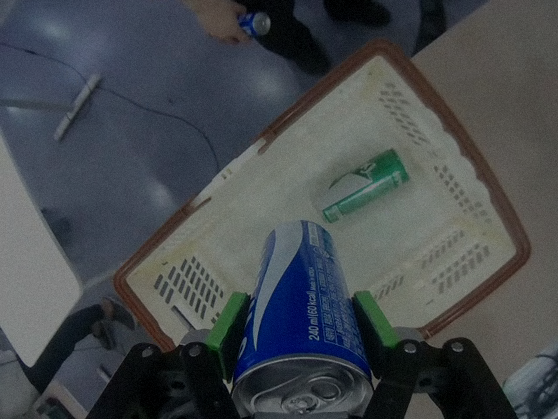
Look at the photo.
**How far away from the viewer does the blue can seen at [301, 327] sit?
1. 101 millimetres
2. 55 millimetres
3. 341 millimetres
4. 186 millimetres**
1. 101 millimetres

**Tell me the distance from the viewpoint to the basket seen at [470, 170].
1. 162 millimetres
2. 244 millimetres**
2. 244 millimetres

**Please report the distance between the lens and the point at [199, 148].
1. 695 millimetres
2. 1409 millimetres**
2. 1409 millimetres

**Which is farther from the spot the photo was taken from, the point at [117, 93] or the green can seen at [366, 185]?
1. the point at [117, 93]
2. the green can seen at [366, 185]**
1. the point at [117, 93]

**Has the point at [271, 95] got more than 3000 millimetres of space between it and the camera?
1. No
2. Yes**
1. No

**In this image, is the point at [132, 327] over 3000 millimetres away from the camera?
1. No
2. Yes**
1. No

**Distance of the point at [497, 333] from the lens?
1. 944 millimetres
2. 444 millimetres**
2. 444 millimetres

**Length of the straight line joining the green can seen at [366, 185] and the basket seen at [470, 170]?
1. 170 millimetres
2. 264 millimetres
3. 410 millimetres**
1. 170 millimetres

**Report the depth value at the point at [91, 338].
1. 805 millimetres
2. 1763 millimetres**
2. 1763 millimetres

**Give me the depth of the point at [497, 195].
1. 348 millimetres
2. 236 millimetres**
2. 236 millimetres

